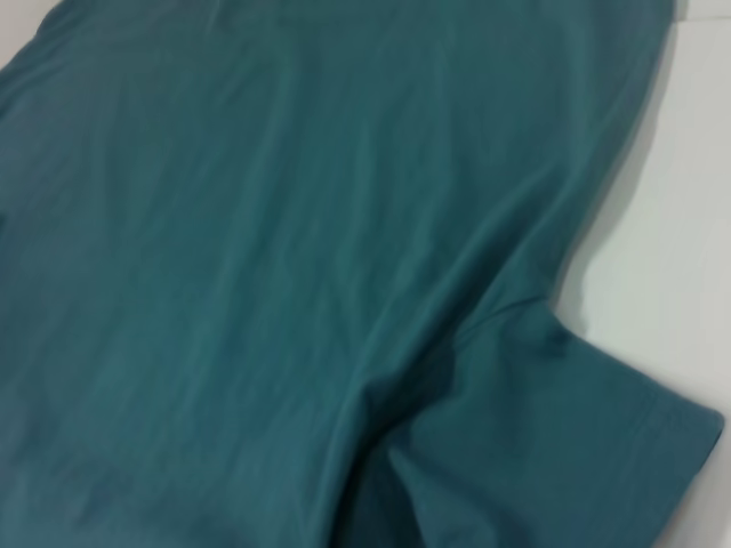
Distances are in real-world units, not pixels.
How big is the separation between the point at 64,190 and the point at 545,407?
13.75 inches

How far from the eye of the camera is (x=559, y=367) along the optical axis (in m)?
0.24

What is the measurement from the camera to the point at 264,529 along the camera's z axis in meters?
0.25

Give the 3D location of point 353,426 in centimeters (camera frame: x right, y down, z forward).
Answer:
(-0.7, 5.1, 23.8)

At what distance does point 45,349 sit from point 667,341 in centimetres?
30.3

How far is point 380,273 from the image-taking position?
0.30 m

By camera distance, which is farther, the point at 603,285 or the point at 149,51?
the point at 149,51

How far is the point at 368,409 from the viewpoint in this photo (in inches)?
9.54

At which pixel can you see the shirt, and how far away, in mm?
(287, 252), 337 mm

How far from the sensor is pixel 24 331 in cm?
38.4

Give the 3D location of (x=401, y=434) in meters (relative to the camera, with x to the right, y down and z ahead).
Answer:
(0.010, 0.057, 0.249)

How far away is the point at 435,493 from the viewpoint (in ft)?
0.76

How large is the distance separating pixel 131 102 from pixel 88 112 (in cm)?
3.9

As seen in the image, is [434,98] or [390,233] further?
[434,98]

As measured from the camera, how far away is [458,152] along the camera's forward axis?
1.081 feet

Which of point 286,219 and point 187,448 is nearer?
point 187,448

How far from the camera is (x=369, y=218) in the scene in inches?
12.90

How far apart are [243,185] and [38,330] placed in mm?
136
